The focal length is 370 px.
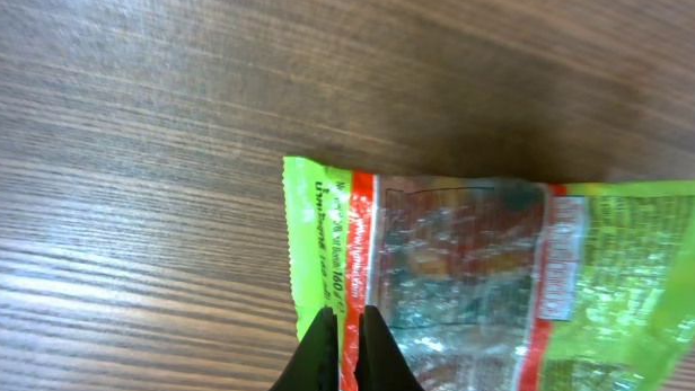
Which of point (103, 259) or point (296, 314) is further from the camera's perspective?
point (296, 314)

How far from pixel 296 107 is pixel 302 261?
0.196ft

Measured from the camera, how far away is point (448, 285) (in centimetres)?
13.4

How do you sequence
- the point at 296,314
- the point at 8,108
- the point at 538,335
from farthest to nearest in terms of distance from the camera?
the point at 296,314 > the point at 538,335 > the point at 8,108

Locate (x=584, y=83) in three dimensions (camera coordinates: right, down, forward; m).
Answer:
(0.094, -0.044, 0.143)

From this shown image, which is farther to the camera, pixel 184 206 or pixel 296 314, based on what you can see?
pixel 296 314

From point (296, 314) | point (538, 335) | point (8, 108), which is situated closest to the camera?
point (8, 108)

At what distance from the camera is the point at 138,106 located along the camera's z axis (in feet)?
0.408

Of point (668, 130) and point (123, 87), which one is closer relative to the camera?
point (123, 87)

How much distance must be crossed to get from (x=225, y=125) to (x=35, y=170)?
0.222ft

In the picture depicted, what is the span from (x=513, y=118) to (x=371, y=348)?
114mm

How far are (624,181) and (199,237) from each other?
7.33 inches

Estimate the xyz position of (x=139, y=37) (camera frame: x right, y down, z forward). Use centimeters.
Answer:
(-6.7, -5.1, 11.7)

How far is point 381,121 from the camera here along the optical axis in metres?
0.138

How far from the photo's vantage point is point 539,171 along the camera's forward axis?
155mm

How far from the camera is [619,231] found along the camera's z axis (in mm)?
131

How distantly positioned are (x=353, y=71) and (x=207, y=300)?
112 millimetres

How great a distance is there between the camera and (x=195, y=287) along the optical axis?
153 mm

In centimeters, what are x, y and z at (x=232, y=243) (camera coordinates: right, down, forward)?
(-4.6, 2.0, 14.8)

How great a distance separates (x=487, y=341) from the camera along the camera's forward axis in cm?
14.1

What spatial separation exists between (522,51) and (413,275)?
0.304 feet

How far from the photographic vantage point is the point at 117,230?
13.9 centimetres

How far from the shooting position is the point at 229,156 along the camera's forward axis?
0.135m
